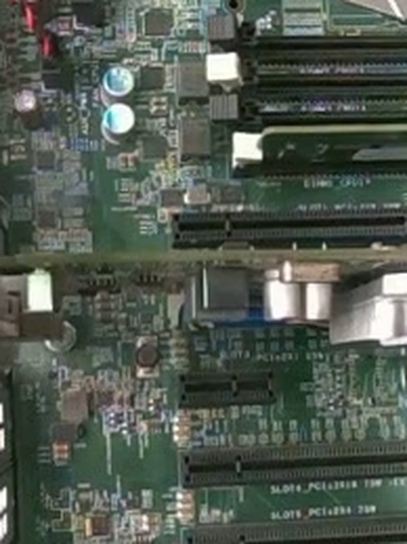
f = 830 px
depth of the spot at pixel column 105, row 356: 21.5 cm.
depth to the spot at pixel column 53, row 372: 21.3 cm.
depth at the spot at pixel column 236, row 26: 21.4 cm.
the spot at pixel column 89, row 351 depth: 21.5 cm.
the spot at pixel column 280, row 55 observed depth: 22.6 cm.
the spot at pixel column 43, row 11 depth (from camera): 22.4 cm.
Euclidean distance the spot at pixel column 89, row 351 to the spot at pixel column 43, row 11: 9.1 cm.
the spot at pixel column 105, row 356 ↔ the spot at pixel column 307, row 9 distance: 10.9 cm.
